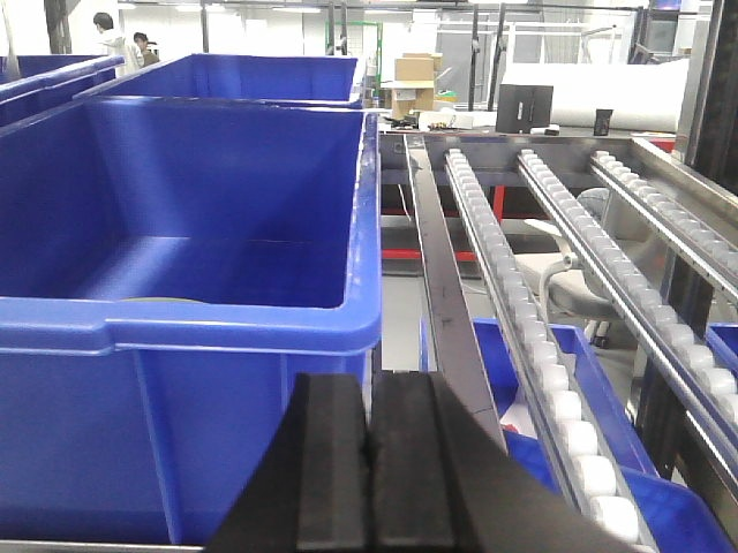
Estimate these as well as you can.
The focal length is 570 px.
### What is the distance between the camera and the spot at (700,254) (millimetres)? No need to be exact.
Around 788mm.

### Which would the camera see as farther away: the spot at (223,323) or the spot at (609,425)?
The spot at (609,425).

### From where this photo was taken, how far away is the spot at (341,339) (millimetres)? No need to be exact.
Around 256mm.

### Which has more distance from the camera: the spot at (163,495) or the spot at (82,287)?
The spot at (82,287).

